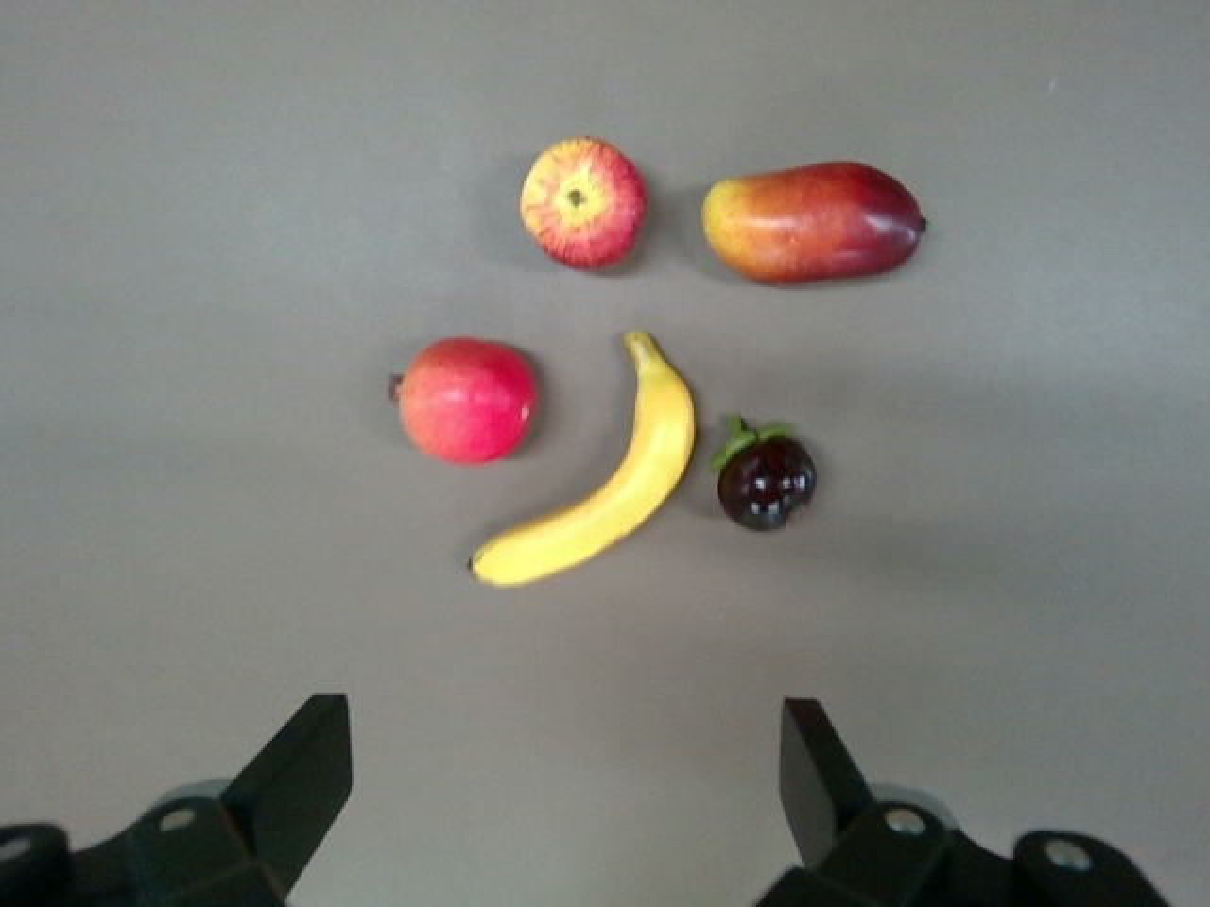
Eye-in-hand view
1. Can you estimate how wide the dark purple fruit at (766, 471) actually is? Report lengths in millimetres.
59 mm
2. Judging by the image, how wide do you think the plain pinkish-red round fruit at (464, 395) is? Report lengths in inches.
3.1 in
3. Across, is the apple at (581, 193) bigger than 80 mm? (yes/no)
no
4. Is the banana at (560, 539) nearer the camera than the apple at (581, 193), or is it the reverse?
the apple
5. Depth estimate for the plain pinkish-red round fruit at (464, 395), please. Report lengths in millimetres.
415 mm
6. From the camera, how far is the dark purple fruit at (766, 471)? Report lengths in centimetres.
43.1 cm
